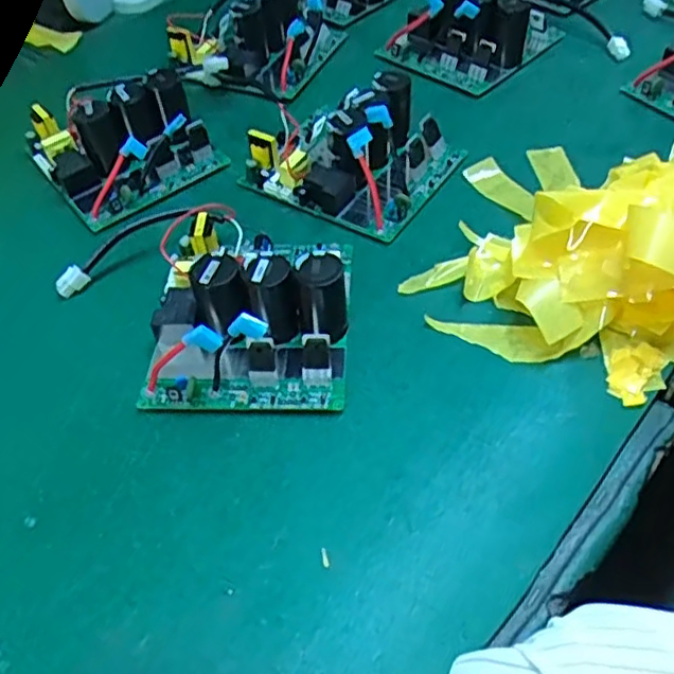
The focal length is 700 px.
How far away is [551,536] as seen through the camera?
0.347 m

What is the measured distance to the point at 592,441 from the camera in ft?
1.231

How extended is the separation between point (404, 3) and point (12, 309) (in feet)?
1.587

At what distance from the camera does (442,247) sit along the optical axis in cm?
47.9

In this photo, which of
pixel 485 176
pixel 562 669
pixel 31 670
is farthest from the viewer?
pixel 485 176

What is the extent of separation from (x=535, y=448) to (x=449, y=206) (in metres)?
0.205

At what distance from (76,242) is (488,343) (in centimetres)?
30.1

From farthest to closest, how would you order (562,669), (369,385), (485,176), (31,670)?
(485,176)
(369,385)
(31,670)
(562,669)

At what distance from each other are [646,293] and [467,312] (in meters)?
0.106

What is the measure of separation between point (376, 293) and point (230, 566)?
20.1 centimetres

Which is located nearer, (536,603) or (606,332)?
(536,603)

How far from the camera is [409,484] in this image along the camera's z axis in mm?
371

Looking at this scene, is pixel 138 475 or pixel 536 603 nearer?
pixel 536 603

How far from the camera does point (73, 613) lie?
33.6 centimetres

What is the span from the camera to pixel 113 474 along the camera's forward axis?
384 millimetres

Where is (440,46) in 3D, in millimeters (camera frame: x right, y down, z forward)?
(95, -267, 640)

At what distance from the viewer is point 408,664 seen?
0.311 m

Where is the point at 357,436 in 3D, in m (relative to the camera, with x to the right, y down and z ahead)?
(0.012, 0.056, 0.392)

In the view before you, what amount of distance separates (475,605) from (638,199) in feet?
0.796

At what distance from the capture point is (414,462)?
14.91 inches

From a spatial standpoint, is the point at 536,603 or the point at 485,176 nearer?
the point at 536,603

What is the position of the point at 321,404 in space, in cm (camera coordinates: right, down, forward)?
(-0.9, 3.9, 40.1)

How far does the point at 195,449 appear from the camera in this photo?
392mm
